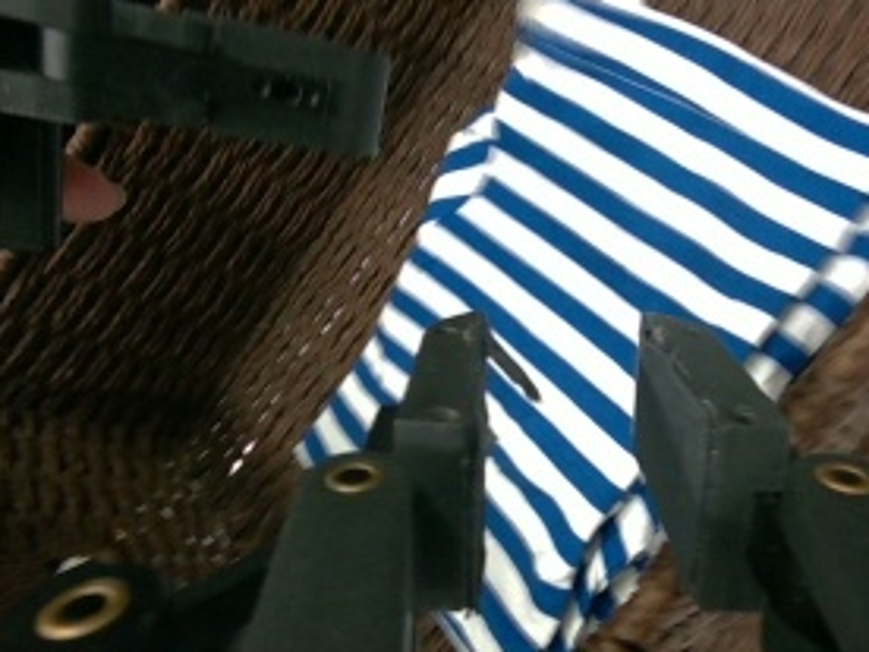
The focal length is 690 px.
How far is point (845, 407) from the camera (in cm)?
9.2
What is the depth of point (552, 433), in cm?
21.3
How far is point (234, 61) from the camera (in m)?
0.133
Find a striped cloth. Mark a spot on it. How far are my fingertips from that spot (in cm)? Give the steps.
Where the fingertips would meet: at (559, 366), depth ≈ 11.2 cm
Striped cloth: at (662, 184), depth ≈ 21.8 cm
Ahead = object depth − fingertip depth = 21.8 − 11.2 = 10.6 cm
Right of the fingertips ≈ 4.1 cm
Down from the fingertips ≈ -5.2 cm
Straight-line distance = √(ahead² + right² + down²) = √(10.6² + 4.1² + (-5.2)²) = 12.5 cm
